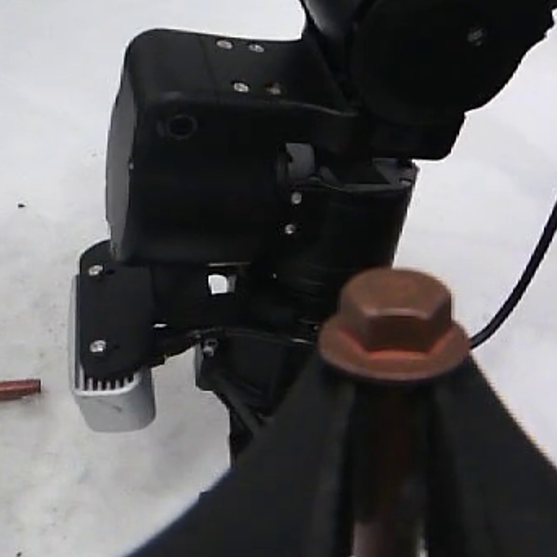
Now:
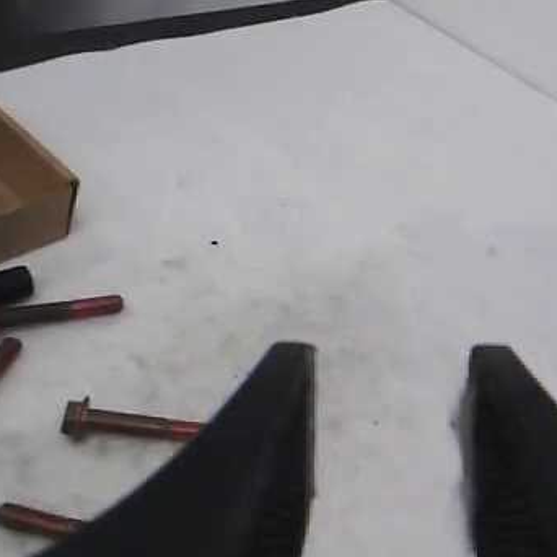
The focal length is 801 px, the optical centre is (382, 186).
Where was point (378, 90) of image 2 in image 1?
[194, 22]
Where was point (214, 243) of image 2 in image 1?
[20, 206]
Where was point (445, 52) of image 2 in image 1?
out of view
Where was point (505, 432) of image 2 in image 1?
on the gripper
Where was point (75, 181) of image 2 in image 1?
out of view
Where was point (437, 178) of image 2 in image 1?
hidden
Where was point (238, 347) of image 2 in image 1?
[52, 302]
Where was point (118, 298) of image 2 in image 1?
out of view
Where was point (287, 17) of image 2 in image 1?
out of view
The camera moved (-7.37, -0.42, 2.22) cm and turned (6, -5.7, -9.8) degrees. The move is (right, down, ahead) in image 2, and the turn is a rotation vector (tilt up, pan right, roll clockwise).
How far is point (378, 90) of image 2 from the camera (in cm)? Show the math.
Same point in image 1: (194, 22)
Lens distortion: small
Without the rotation = (194, 22) rotated by (-6, 5.7, 9.8) degrees = (301, 88)
Shift in x = 301 - 378 = -77 px
Pixels from centre = 301 - 382 = -81 px
Depth = (focal length * move right - pixels from centre * move ahead) / shift = (801 * (-7.37) - (-81) * 2.22) / (-77) = (-5903.37 - (-179.82)) / (-77) = -5723.55 / (-77) = 74.3 cm
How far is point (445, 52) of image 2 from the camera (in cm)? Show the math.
Same point in image 1: out of view, so can't triangulate
Depth by eye ~ 88.1 cm
